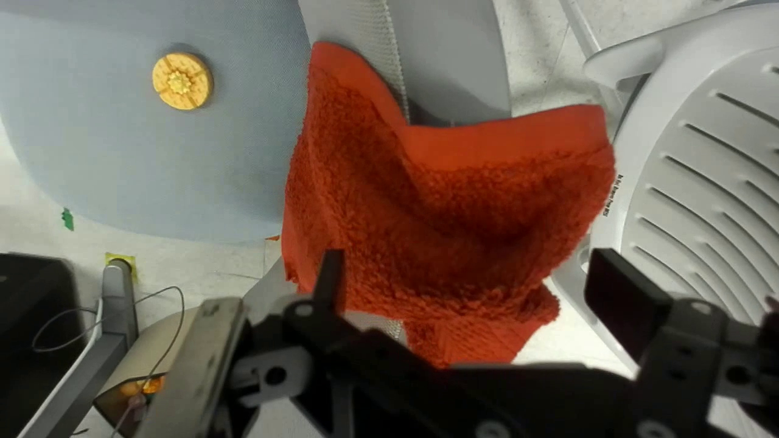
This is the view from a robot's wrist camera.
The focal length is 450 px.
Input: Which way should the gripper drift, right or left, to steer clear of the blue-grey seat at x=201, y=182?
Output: right
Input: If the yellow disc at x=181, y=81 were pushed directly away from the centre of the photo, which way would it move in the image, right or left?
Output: left
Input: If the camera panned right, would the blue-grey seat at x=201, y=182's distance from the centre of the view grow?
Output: yes
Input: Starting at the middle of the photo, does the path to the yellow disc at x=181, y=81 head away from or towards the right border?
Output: away from
